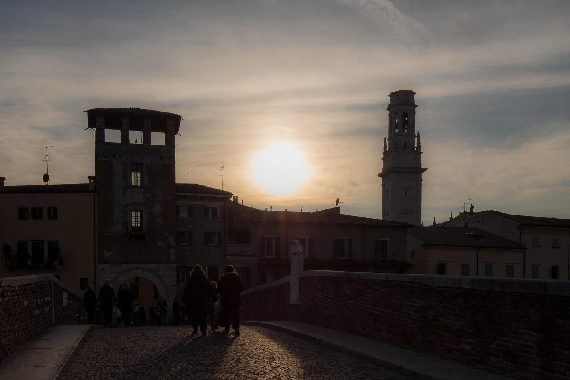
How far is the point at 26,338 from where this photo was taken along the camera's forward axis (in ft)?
33.4

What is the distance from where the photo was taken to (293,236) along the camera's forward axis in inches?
1918

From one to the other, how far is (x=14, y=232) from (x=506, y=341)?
137 feet

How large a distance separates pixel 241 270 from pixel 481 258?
24.2m

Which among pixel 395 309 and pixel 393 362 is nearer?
pixel 393 362

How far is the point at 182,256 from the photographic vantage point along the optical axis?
4519 cm

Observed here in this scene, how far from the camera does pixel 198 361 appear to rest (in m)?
8.98

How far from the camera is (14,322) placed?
30.3 feet

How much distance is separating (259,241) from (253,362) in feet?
127

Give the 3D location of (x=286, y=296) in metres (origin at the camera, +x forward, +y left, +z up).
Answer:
(17.77, -0.04, -3.38)

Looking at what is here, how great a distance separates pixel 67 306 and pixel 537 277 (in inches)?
1967

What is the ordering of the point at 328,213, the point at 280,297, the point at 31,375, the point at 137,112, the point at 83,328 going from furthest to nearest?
the point at 328,213
the point at 137,112
the point at 280,297
the point at 83,328
the point at 31,375

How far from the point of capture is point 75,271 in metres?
42.3

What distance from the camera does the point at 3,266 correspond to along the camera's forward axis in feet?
136

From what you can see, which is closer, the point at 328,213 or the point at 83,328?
the point at 83,328

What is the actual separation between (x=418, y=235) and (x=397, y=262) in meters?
6.14

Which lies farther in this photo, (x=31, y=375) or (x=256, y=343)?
(x=256, y=343)

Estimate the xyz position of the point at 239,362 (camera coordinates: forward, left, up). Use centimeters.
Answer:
(902, 74, -278)

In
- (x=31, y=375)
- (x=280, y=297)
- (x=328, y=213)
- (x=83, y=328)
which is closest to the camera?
(x=31, y=375)

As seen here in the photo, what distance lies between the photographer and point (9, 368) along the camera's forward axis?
8.01m

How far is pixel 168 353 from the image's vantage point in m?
9.95

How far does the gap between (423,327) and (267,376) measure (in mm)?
3237

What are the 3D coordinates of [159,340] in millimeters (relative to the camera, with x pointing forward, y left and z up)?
(11734, 2636, -3166)
